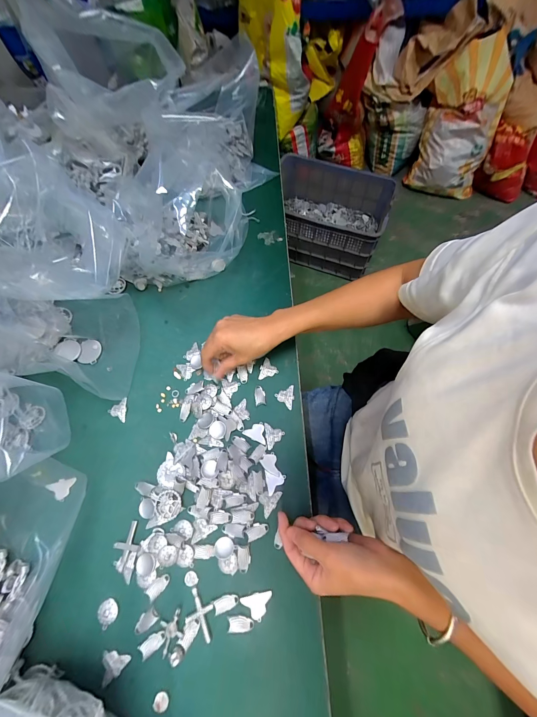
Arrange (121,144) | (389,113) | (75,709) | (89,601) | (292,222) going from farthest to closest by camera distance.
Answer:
(389,113), (292,222), (121,144), (89,601), (75,709)

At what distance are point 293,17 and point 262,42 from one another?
6.04 inches

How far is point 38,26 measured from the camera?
403 millimetres

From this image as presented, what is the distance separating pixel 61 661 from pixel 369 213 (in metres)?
1.645

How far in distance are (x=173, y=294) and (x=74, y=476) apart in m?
0.310

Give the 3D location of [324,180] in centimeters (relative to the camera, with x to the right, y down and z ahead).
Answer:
(25.9, -82.1, 131.3)

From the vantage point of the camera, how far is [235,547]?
0.351 m

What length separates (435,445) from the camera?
0.706 feet

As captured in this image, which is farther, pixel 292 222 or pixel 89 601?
pixel 292 222

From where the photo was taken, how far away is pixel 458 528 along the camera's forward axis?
7.58 inches

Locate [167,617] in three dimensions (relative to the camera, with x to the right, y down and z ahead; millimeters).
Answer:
(-117, 299, 329)

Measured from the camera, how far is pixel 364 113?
1.459 metres

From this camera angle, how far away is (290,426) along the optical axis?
0.405 meters

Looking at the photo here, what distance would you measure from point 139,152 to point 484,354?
0.721 m

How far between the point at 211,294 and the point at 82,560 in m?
0.410

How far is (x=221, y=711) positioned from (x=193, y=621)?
83 millimetres

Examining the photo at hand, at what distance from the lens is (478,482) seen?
7.44 inches

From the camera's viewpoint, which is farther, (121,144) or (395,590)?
(121,144)

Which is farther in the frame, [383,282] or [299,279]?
[299,279]

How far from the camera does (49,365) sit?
443 millimetres

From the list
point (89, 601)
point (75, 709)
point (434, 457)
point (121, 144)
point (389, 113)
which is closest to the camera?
point (434, 457)

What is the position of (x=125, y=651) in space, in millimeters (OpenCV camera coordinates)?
(-162, 331, 321)

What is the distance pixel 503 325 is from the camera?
19.8 centimetres
